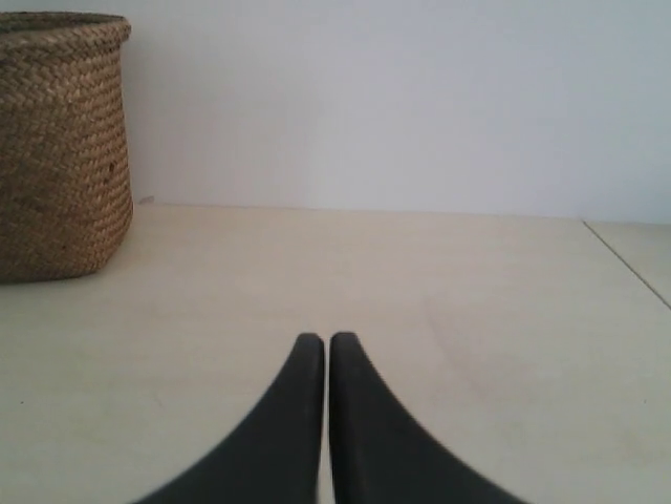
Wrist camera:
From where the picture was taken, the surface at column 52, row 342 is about 17.1 inches away.
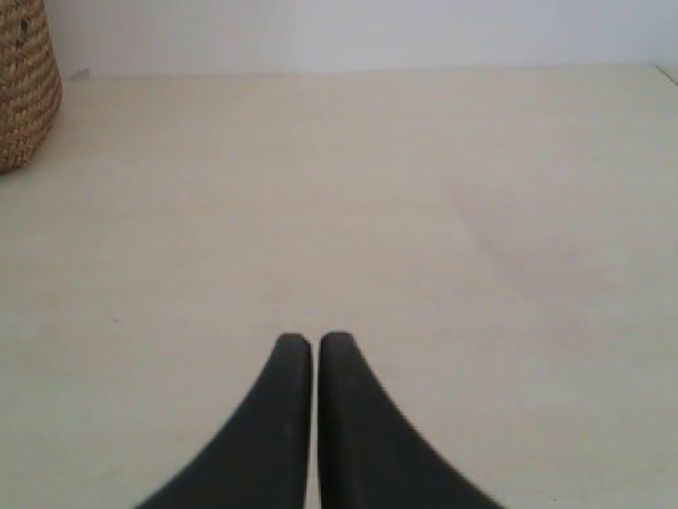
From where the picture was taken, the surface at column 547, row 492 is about 11.7 inches away.
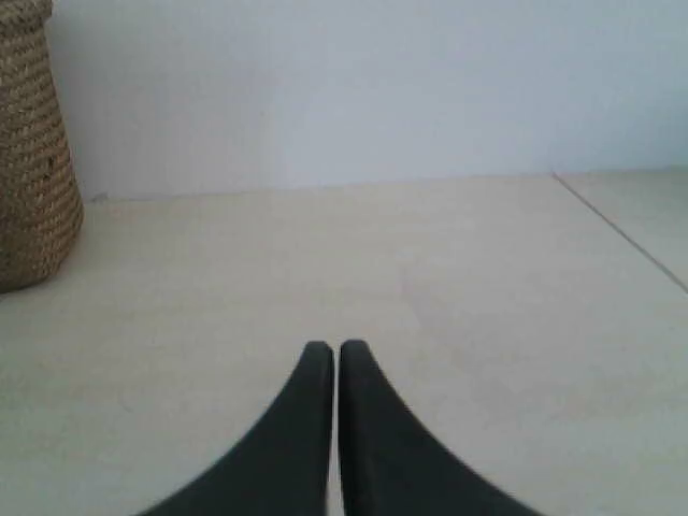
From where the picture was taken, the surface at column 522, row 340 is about 16.5 inches away.
